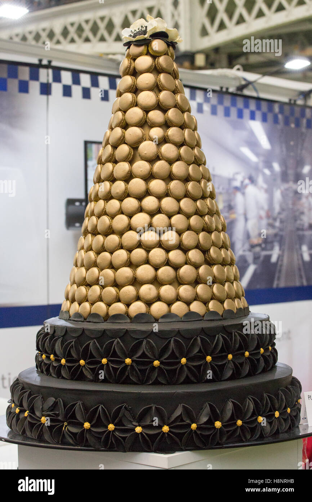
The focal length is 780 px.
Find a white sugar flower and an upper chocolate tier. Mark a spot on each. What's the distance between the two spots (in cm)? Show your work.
White sugar flower: pixel (149, 29), depth: about 181.5 cm
Upper chocolate tier: pixel (156, 349), depth: about 165.4 cm
Offset in the image plane: about 71.9 cm
Depth offset = 181.5 - 165.4 = 16.1 cm
Straight-line distance = sqrt(offset in the image plane^2 + depth offset^2) = sqrt(71.9^2 + 16.1^2) = 73.7 cm
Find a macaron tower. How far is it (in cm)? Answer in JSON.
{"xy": [155, 293], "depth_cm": 171.7}
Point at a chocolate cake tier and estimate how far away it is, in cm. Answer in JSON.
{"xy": [153, 411], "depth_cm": 159.4}
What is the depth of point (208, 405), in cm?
161.4
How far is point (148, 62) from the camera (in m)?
1.807
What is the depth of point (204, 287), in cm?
174.9
